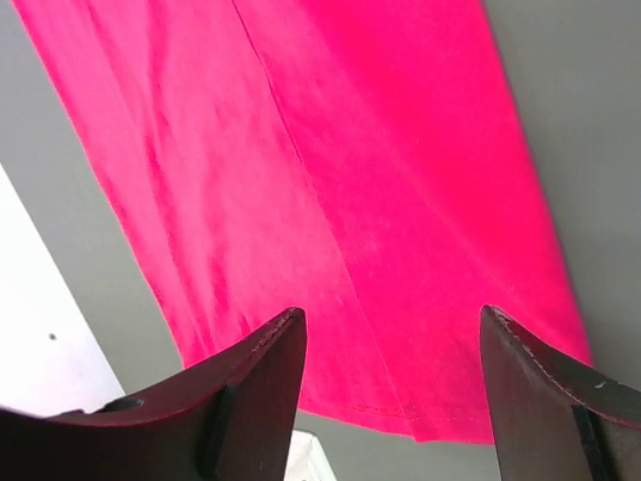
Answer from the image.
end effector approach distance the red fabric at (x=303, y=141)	0.111 m.
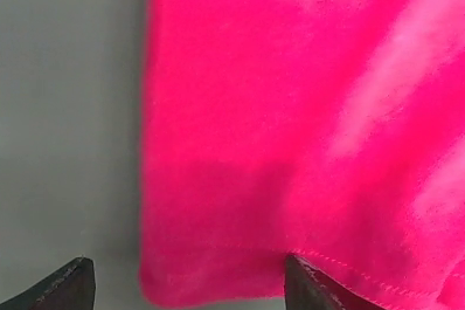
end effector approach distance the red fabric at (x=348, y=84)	0.010 m.
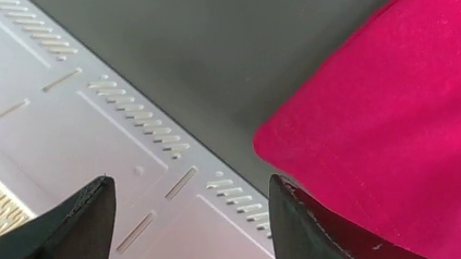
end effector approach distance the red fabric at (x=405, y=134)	0.020 m.
